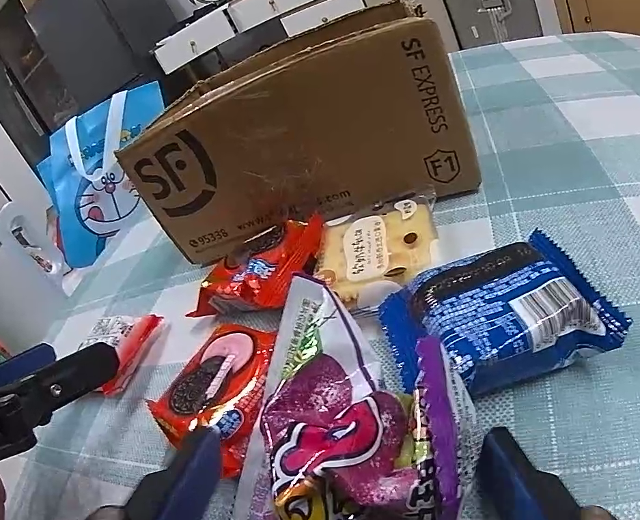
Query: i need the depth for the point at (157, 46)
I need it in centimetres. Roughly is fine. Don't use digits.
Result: One hundred eighty-nine centimetres
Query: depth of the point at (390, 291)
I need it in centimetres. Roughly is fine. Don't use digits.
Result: Eighteen centimetres
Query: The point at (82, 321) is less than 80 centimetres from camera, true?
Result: Yes
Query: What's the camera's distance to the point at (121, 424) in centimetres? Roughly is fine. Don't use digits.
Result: Twenty-two centimetres
